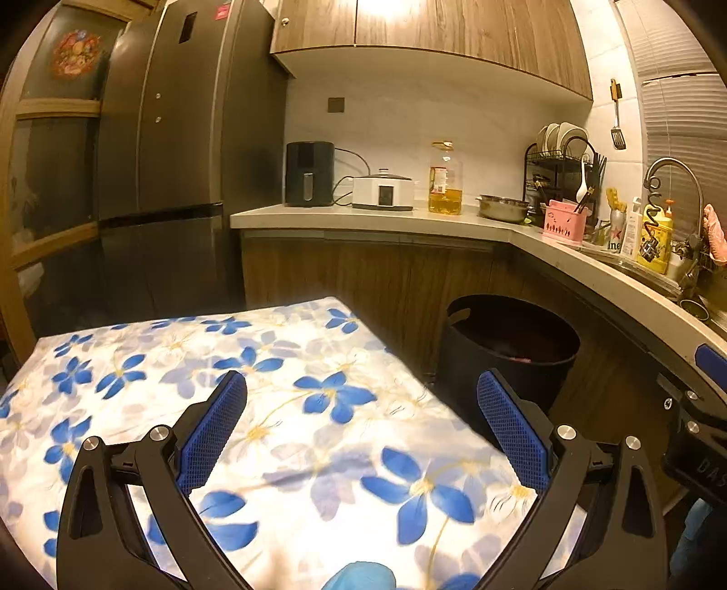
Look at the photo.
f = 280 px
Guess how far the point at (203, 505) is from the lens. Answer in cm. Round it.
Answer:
It's roughly 16 cm from the lens.
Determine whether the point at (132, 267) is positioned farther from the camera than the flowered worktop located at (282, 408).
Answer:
yes
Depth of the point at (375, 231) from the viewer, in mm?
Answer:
Roughly 891 mm.
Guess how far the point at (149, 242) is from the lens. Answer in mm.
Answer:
I'd estimate 804 mm.
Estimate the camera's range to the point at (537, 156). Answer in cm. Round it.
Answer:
109 cm, roughly.
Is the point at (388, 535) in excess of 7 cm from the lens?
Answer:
yes
